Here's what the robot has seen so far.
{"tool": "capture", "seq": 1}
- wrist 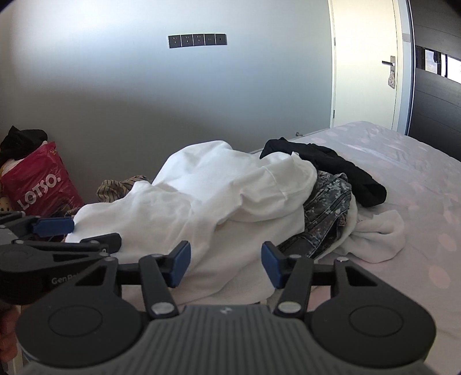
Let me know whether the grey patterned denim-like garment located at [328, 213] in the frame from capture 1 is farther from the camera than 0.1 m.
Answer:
yes
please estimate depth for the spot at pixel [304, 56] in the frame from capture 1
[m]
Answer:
1.71 m
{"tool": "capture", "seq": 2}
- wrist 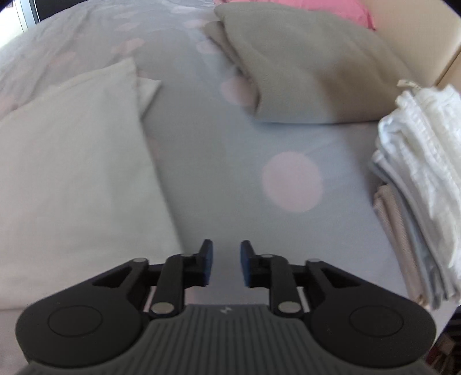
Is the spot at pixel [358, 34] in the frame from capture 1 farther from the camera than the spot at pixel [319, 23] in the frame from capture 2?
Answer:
yes
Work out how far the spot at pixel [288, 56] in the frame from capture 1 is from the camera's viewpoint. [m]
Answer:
1.62 m
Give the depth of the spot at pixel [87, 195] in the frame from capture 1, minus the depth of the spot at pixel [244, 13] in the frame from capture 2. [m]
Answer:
0.95 m
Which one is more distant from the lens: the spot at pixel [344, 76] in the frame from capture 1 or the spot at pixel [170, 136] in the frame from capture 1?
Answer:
the spot at pixel [344, 76] in the frame from capture 1
